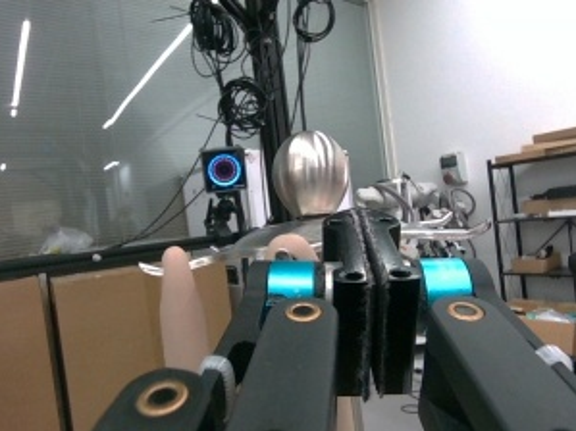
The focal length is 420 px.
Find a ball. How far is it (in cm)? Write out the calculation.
Location: (309, 174)
Endpoints: (307, 131), (315, 215)
Apparent span = √((315 - 307)² + (215 - 131)²) = 84 px
Real span ≈ 3.5 cm
Depth = focal length × real span / apparent span = 420 × 3.5 / 84 = 17.5 cm
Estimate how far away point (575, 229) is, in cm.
270.7
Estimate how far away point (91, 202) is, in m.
2.684
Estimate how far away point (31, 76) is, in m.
2.522
